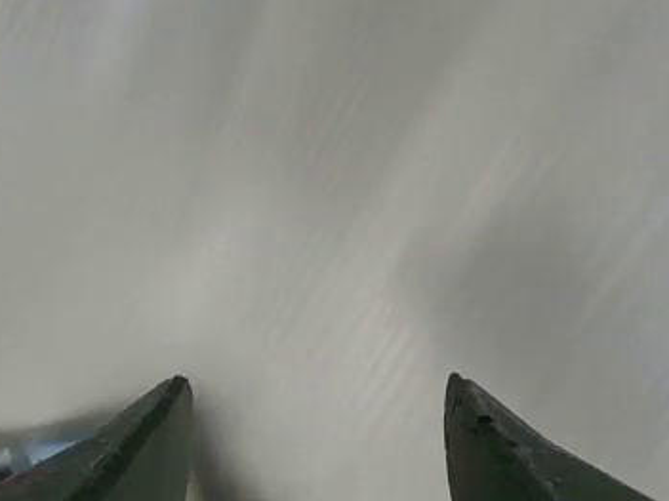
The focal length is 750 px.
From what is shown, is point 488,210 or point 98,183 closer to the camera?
point 488,210

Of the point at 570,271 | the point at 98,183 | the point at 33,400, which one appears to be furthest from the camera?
the point at 33,400

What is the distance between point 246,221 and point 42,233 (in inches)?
3.30

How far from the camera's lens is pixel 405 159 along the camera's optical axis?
8.79 inches

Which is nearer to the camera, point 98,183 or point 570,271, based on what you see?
point 570,271

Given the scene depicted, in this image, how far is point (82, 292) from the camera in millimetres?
270

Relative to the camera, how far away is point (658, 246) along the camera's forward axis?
20.1 cm

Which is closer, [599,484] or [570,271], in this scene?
[599,484]

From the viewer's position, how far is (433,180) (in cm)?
22.1

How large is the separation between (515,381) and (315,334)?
0.064 meters

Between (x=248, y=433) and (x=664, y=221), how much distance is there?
0.146 meters

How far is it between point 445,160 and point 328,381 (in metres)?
0.079

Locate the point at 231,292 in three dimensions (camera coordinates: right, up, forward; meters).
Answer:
(-0.034, -0.014, 0.248)

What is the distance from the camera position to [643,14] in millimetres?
197

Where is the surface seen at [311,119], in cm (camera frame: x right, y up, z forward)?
(-0.7, 4.0, 23.2)

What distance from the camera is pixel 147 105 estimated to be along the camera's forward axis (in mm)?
253

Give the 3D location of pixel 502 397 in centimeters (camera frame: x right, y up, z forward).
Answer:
(5.0, -4.4, 21.9)

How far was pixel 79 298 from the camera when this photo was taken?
0.888 ft

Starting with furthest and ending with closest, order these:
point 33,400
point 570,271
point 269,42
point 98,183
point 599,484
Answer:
point 33,400 → point 98,183 → point 269,42 → point 570,271 → point 599,484

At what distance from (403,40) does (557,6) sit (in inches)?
1.71

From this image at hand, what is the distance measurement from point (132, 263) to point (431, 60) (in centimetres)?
12.3

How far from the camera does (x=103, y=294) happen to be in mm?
266

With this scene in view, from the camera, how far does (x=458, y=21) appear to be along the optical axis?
0.214 metres
